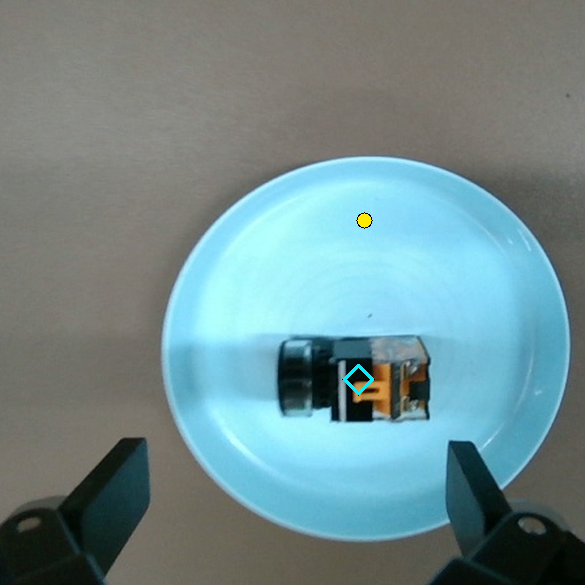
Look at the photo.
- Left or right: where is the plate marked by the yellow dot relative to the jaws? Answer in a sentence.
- The lateral correction needed for the plate marked by the yellow dot is to the right.
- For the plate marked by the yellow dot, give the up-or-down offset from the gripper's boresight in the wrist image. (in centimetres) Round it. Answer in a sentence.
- In the eye-in-hand camera, the up/down gap between the gripper's aim and the plate marked by the yellow dot is 8 cm up.
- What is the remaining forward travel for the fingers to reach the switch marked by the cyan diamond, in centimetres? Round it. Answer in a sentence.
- Looking down the gripper's axis, the fingertips are behind the switch marked by the cyan diamond by 5 cm.
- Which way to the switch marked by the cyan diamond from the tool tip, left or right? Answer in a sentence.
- To center on the switch marked by the cyan diamond, the arm must translate right.
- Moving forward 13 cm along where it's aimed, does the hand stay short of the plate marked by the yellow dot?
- no
